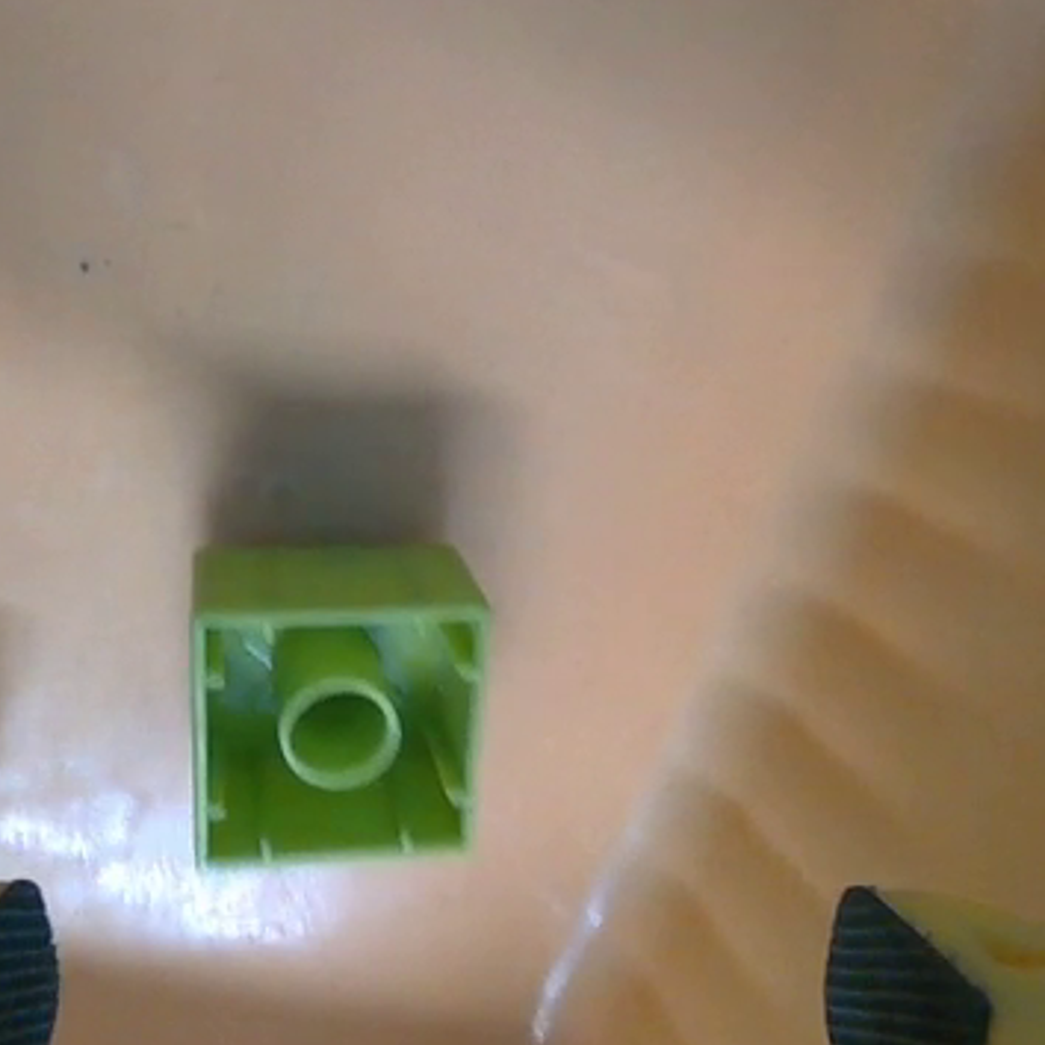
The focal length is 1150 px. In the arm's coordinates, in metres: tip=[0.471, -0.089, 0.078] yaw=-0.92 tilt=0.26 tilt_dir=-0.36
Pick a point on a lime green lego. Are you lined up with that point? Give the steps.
Lime green lego: pixel (338, 656)
Going straight down, the gripper lands at: (366, 723)
Error right in the image ≈ -0.003 m
Error up in the image ≈ 0.008 m
Image right, in the arm's axes = (cos(yaw), sin(yaw)) = (cos(-0.92), sin(-0.92)) = (0.606, -0.796)
Image up, in the arm's axes = (-sin(yaw), cos(yaw)) = (0.796, 0.606)
Move = error right * image right + error up * image up = -0.003 * (0.606, -0.796) + 0.008 * (0.796, 0.606) = (0.005, 0.007) m
Goal = tip + move = (0.471, -0.089) + (0.005, 0.007) = (0.476, -0.082) m
Distance to move = sqrt(0.005^2 + 0.007^2) = 0.009 m
Lined up (within 0.02 m)? 0.009 < 0.02, so yes
